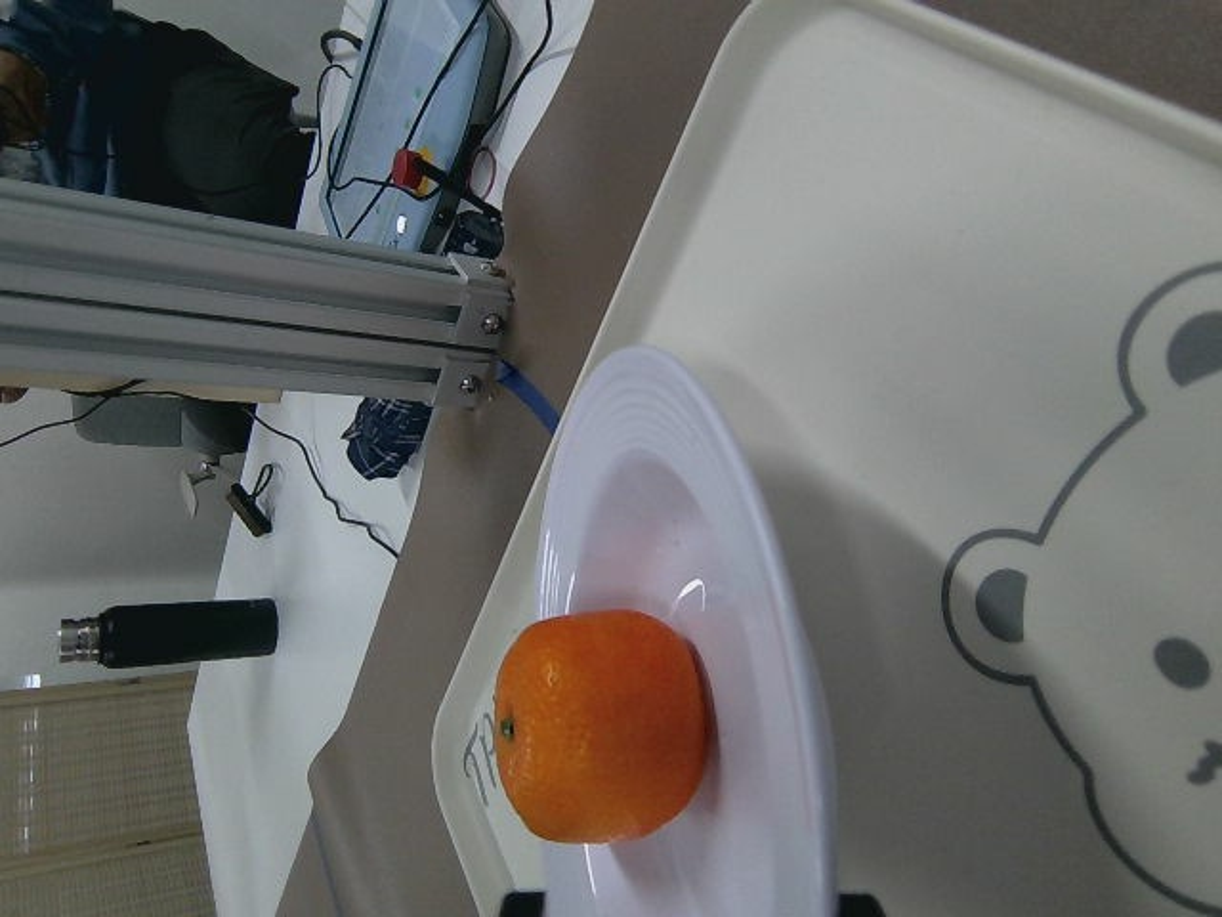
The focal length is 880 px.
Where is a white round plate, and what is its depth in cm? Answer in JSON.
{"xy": [652, 497], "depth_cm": 24.7}
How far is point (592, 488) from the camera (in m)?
0.273
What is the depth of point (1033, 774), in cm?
19.9
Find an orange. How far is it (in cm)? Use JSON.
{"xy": [602, 725], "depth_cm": 20.8}
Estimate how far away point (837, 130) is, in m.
0.254
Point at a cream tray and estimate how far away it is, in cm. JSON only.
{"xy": [957, 285], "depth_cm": 22.0}
